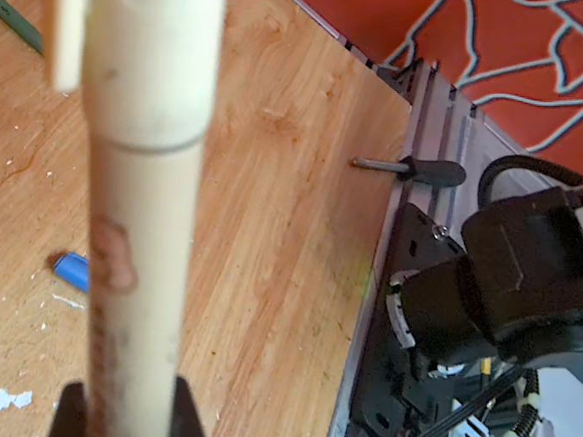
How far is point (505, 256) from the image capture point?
1.378 ft

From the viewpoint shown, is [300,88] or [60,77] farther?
[300,88]

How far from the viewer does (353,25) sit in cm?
70.3

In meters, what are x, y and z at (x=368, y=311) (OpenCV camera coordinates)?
(0.049, 0.060, 0.492)

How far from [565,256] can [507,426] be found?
0.571 ft

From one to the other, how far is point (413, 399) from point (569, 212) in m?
0.152

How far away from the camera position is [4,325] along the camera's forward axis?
0.986 feet

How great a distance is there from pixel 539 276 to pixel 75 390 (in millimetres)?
361

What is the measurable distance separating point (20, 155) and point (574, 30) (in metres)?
0.557

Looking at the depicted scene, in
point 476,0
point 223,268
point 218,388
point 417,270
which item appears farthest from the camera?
point 476,0

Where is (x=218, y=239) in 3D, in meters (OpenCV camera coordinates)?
(-0.053, 0.013, 0.420)

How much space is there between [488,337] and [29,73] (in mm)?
343

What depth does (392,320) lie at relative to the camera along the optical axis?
48.4 centimetres

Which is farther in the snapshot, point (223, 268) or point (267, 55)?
point (267, 55)

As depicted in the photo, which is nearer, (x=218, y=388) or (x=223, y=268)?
(x=218, y=388)

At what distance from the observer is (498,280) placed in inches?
16.50

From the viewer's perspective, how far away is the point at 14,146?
337mm

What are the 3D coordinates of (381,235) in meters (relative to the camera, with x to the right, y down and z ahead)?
(0.067, 0.008, 0.535)

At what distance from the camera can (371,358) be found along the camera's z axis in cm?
46.4

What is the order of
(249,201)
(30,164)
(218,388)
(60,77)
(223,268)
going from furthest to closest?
(249,201) → (223,268) → (218,388) → (30,164) → (60,77)

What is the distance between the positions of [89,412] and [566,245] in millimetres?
379

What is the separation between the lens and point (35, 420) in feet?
0.977

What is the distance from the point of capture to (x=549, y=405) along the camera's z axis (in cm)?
57.7
